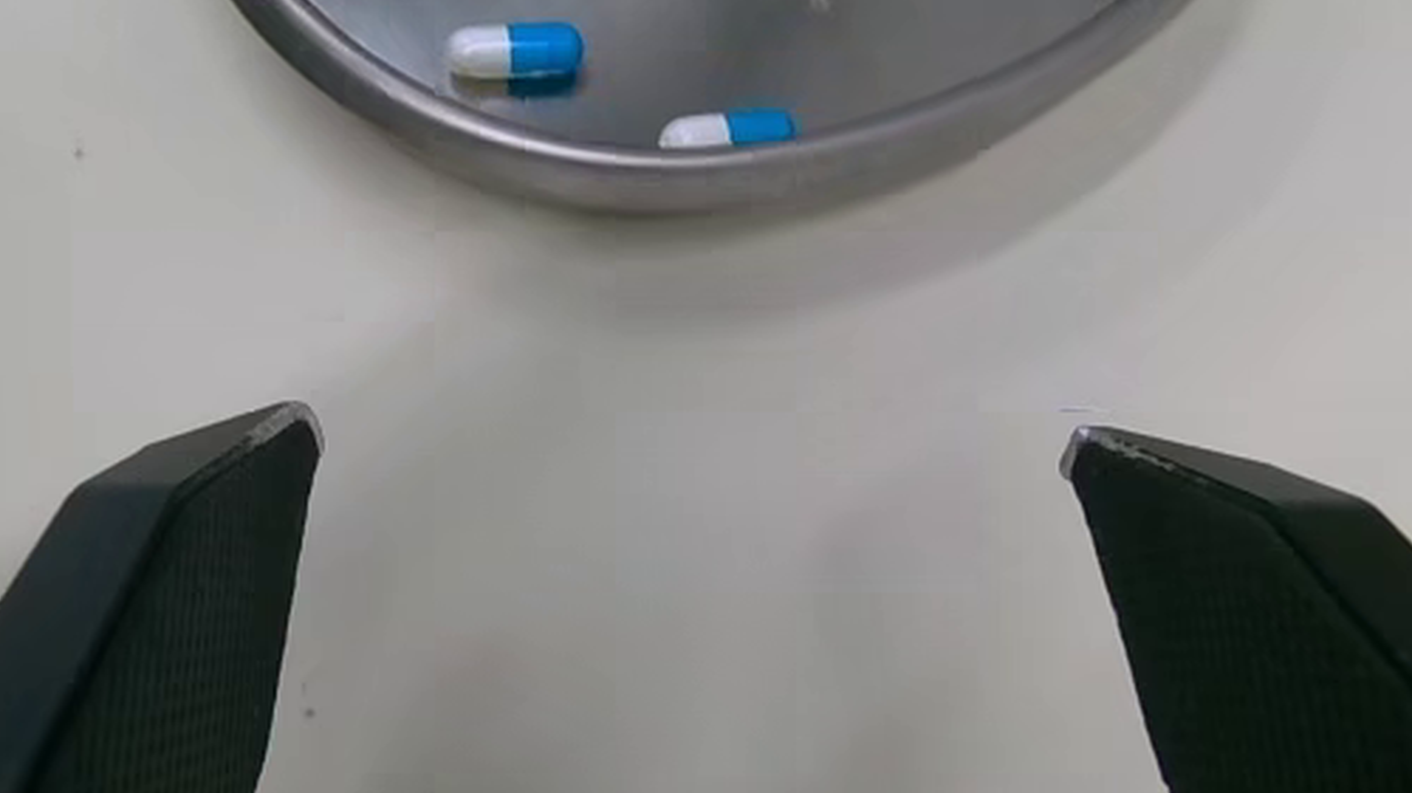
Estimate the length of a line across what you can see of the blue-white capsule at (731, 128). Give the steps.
Real span ≈ 1.9 cm
Opposite edges: (661, 134), (793, 124)
Apparent span = √((793 − 661)² + (134 − 124)²) = 132 px
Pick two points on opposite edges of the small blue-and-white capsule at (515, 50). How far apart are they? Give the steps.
Real span ≈ 1.9 cm
Opposite edges: (447, 50), (583, 50)
Apparent span = 583 − 447 = 136 px
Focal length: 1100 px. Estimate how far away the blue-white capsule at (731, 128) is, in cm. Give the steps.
Distance = focal length × real span ÷ apparent span = 1100 × 1.9 ÷ 132 = 15.8 cm
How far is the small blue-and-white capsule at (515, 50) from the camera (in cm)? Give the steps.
Distance = focal length × real span ÷ apparent span = 1100 × 1.9 ÷ 136 = 15.4 cm
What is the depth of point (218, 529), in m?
0.077
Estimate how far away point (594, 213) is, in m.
0.151
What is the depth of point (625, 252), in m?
0.150
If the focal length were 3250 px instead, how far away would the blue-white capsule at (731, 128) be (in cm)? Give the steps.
Distance = focal length × real span ÷ apparent span = 3250 × 1.9 ÷ 132 = 46.8 cm
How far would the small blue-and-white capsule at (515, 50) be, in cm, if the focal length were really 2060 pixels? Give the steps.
Distance = focal length × real span ÷ apparent span = 2060 × 1.9 ÷ 136 = 28.8 cm
